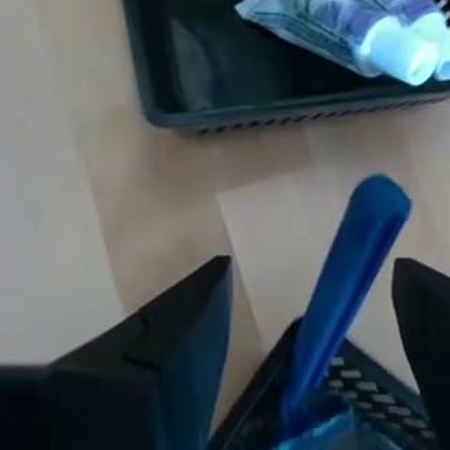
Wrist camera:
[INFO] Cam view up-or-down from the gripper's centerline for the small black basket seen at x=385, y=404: down
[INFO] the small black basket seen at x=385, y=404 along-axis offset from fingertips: 3.0 centimeters
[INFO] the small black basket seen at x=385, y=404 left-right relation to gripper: right
